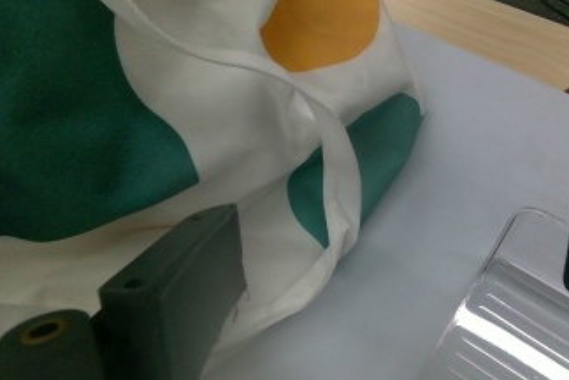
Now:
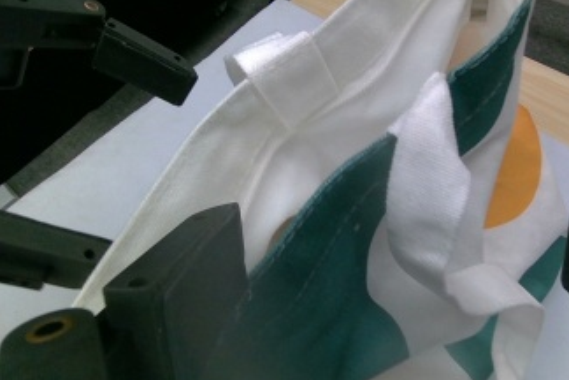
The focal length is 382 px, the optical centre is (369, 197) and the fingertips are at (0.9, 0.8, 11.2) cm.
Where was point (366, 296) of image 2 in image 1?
[135, 99]
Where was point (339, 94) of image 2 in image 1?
out of view
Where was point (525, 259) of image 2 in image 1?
[348, 98]
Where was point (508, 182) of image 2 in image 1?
[339, 33]
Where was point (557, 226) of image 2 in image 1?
[393, 77]
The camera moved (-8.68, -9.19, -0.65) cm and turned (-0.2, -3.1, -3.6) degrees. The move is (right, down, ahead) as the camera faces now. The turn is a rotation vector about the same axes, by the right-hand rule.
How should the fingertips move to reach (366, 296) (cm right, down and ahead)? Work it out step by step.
Same point in image 1: (135, 99)
Lens distortion: small
Without the rotation = (135, 99) rotated by (0.2, 3.1, 3.6) degrees = (169, 87)
Disparity in y = 87 - 296 = -209 px
Pixels from centre = 87 - 197 = -110 px
Depth = (focal length * move down - pixels from centre * move ahead) / disparity = (382 * (-9.19) - (-110) * (-0.65)) / (-209) = (-3510.58 - 71.5) / (-209) = -3582.08 / (-209) = 17.1 cm
Right of the camera = (x - centre x) * depth / focal length = (366 - 369) * 17.1 / 382 = -0.1 cm
Down from the camera = (y - centre y) * depth / focal length = (296 - 197) * 17.1 / 382 = 4.4 cm
Offset = (right, down, depth) - fingertips = (-0.1, 4.4, 17.1) - (0.9, 0.8, 11.2) = (-1.0, 3.6, 5.9) cm
Between the fingers? no
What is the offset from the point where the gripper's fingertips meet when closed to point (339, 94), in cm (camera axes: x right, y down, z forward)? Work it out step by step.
Same point in image 1: out of view, so can't triangulate
Estimated depth: about 15.0 cm
Right of the camera = (x - centre x) * depth / focal length = (339 - 369) * 15.0 / 382 = -1.2 cm
Down from the camera = (y - centre y) * depth / focal length = (94 - 197) * 15.0 / 382 = -4.0 cm
Offset = (right, down, depth) - fingertips = (-1.2, -4.0, 15.0) - (0.9, 0.8, 11.2) = (-2.1, -4.8, 3.8) cm
Between the fingers? no
